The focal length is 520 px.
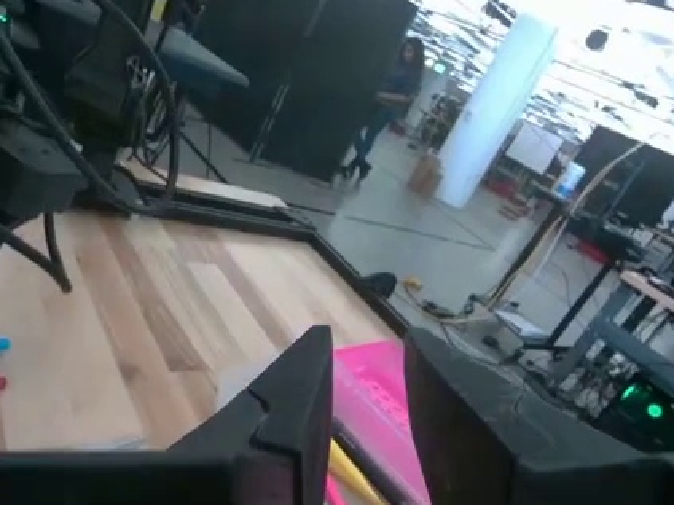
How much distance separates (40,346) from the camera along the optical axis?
0.390 meters

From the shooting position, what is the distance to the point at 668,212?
305.4 cm

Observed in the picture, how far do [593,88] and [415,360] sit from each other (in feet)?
17.940

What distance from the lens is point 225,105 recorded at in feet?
13.762

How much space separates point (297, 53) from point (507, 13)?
237.3 centimetres

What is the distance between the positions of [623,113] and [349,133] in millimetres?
2457

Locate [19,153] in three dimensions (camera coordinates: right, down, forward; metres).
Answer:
(-0.187, -0.058, 0.297)

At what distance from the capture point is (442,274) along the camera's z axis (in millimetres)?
4018

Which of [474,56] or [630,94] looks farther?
[474,56]

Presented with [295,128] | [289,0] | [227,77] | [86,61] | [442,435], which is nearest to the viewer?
[442,435]

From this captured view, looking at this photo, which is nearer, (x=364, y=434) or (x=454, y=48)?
(x=364, y=434)

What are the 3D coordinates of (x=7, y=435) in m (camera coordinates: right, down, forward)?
(-0.207, 0.115, 0.314)

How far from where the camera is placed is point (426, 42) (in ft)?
17.494

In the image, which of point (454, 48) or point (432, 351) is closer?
point (432, 351)

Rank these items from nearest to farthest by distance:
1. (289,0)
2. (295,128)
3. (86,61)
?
(86,61) < (289,0) < (295,128)

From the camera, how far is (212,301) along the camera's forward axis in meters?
0.566

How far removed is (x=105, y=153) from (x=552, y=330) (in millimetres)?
3391

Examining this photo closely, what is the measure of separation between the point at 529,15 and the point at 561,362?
3.565m

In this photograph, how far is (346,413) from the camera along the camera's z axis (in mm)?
479

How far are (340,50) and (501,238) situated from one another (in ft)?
7.584

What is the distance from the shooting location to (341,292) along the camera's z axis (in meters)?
0.762

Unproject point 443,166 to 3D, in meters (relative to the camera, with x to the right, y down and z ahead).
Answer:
(1.092, -0.882, 5.369)

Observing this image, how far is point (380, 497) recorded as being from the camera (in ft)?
1.338
